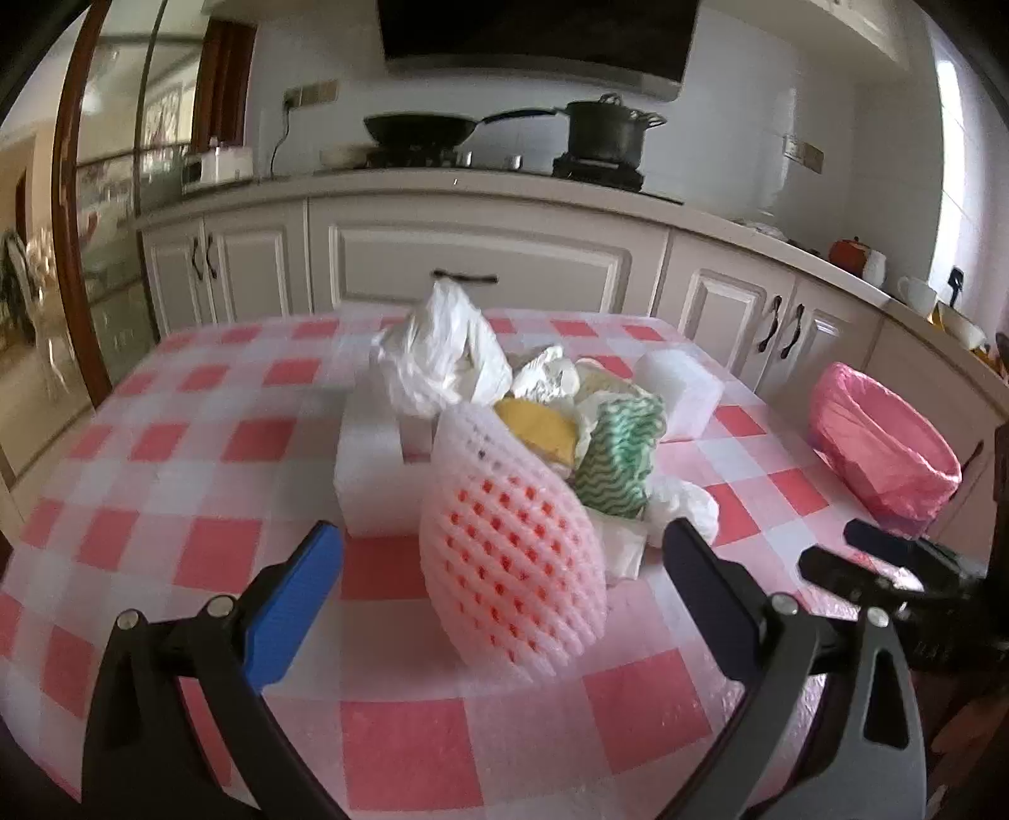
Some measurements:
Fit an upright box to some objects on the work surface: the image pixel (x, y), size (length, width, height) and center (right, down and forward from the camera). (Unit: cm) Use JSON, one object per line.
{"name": "white foam fruit net", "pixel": [513, 565], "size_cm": [10.2, 6.0, 8.8], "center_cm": [-0.7, 6.8, 15.3]}

